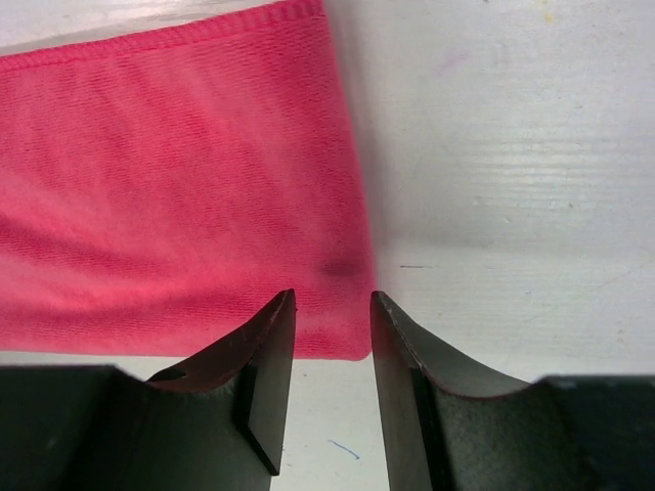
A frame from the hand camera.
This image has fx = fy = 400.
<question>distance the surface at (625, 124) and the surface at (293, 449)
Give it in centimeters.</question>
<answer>25.1cm</answer>
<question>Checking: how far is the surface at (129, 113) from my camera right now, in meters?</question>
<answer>0.152m</answer>
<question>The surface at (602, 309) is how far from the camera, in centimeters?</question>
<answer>17.2cm</answer>
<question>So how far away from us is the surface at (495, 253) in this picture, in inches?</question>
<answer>6.6in</answer>
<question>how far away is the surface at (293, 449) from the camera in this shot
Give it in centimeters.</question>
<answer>26.4cm</answer>
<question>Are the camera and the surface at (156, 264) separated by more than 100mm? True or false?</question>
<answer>True</answer>
